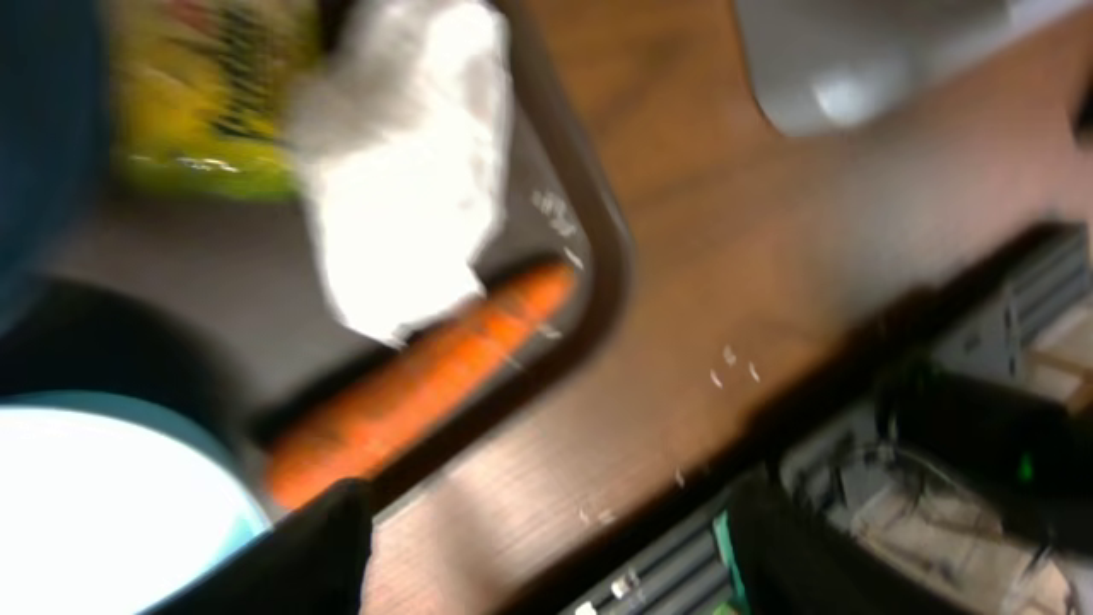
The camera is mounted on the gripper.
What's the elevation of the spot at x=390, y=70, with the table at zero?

2.0 cm.

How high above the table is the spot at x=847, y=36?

4.9 cm.

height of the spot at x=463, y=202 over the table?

1.6 cm.

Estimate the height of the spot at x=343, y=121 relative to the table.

1.7 cm.

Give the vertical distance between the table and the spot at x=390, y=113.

1.8 cm.

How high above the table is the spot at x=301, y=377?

0.0 cm.

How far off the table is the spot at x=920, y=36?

7.6 cm.

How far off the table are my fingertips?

13.5 cm.

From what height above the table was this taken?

21.5 cm.

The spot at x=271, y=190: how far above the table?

0.0 cm.

